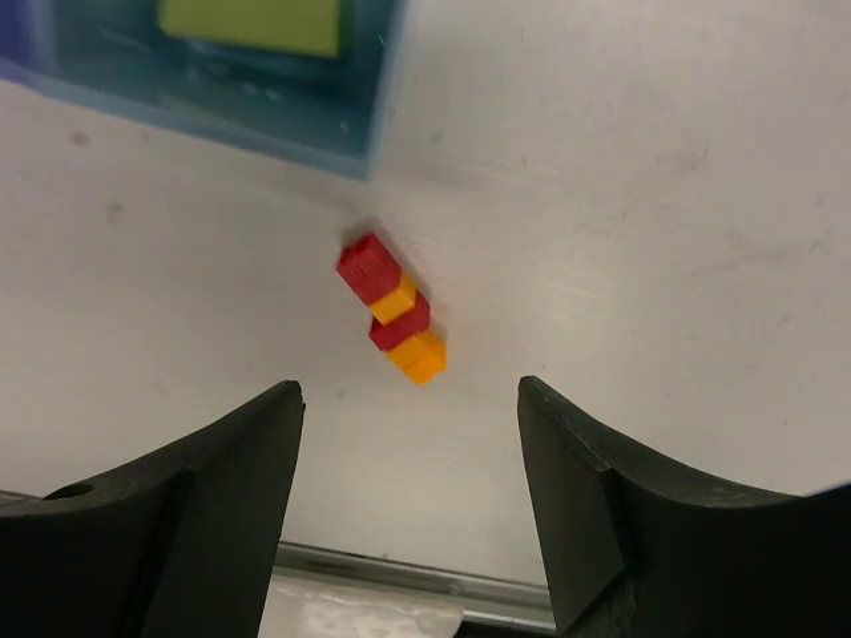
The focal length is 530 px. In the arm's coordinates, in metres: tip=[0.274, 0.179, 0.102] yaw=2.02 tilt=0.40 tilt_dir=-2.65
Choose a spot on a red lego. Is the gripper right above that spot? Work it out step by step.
Red lego: at (388, 335)
Spot straight below the gripper: (418, 292)
Offset right in the image ≈ -0.012 m
Offset up in the image ≈ -0.015 m
Image right, in the arm's axes = (cos(yaw), sin(yaw)) = (cos(2.02), sin(2.02)) = (-0.434, 0.901)
Image up, in the arm's axes = (-sin(yaw), cos(yaw)) = (-0.901, -0.434)
Move = offset right · image right + offset up · image up = -0.012 · (-0.434, 0.901) + (-0.015) · (-0.901, -0.434) = (0.019, -0.004) m
Goal = tip + move = (0.274, 0.179) + (0.019, -0.004) = (0.293, 0.175) m
Distance to move = √(0.019² + (-0.004)²) = 0.019 m
Lined up (within 0.02 m)? 0.019 < 0.02, so yes
